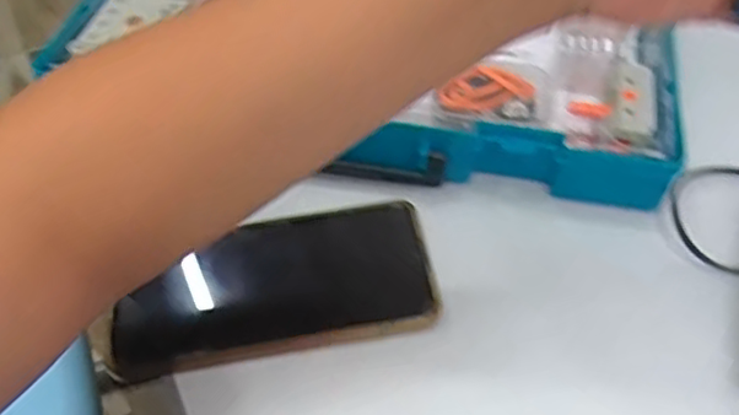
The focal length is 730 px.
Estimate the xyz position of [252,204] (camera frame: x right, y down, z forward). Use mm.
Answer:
(-47, -1, 289)

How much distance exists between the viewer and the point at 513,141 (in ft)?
1.24

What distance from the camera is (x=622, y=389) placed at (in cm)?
33.7

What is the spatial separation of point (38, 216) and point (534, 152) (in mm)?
243

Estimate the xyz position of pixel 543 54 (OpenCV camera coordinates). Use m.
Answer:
(0.110, -0.097, 0.461)

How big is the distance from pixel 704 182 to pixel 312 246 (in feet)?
0.70

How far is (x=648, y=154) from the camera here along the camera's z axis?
1.221 ft

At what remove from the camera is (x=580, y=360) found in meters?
0.34

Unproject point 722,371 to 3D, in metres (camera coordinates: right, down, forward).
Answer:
(0.163, 0.076, 0.336)

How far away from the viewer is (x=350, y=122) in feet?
0.89

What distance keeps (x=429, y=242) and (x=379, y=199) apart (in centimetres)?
3.7

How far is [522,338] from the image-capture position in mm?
349

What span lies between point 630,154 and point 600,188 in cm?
2.5

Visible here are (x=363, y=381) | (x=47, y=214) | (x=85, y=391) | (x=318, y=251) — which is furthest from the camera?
(x=85, y=391)

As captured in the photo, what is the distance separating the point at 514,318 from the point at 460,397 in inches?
1.88

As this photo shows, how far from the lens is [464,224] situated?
381 mm

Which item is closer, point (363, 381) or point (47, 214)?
point (47, 214)

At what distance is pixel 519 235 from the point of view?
0.38 metres

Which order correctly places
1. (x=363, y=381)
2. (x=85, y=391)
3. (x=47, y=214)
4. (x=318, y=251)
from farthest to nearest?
(x=85, y=391), (x=318, y=251), (x=363, y=381), (x=47, y=214)

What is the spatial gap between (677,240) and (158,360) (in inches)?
10.52

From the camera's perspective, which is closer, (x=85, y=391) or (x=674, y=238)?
(x=674, y=238)

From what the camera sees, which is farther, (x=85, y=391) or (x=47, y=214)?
(x=85, y=391)

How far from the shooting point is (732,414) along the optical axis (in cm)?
32.4
